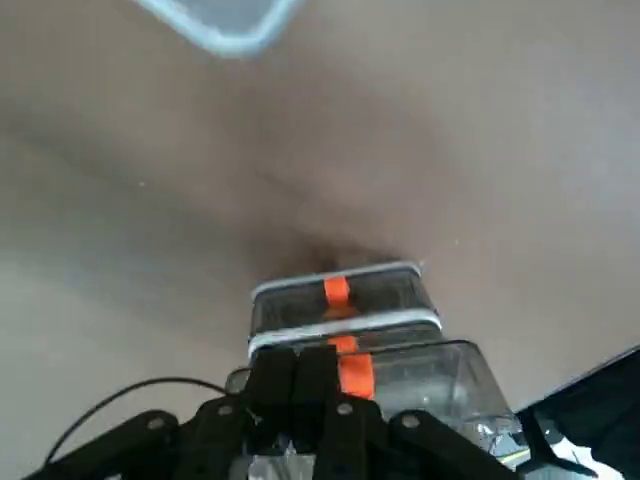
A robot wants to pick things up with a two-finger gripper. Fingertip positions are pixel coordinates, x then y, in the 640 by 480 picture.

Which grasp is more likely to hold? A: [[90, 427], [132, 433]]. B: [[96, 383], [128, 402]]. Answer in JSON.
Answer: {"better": "B", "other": "misses"}

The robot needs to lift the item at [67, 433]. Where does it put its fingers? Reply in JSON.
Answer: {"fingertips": [[106, 382], [129, 398]]}

